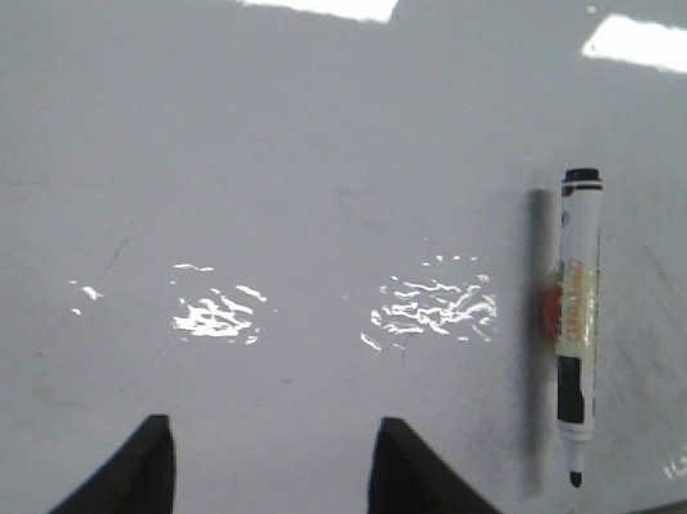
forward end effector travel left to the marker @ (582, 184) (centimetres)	16.7
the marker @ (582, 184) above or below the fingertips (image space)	above
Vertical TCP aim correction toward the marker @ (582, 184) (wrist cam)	up
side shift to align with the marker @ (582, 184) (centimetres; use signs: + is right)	13.1
